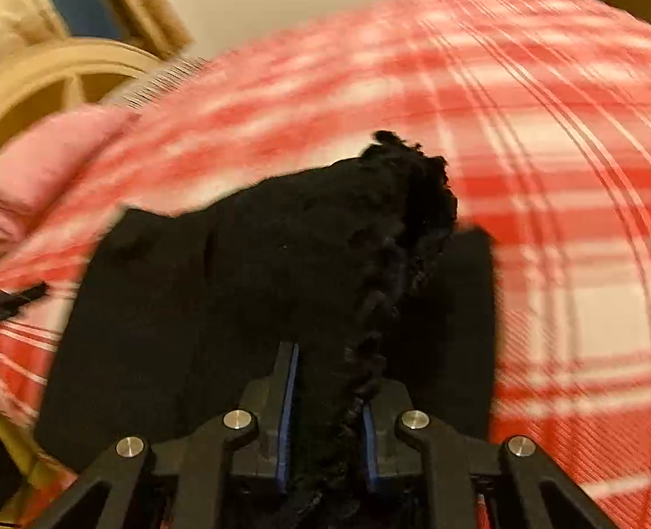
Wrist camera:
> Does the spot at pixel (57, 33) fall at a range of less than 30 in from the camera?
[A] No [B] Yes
A
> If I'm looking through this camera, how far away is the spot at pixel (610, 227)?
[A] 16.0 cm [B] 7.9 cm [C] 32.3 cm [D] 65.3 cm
A
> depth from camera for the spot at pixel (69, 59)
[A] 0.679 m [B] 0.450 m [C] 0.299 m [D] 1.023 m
D
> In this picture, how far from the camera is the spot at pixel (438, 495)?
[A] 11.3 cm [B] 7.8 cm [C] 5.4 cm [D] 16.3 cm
C
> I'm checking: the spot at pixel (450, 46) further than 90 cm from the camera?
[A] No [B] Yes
A
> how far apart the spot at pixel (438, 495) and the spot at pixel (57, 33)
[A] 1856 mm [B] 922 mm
A
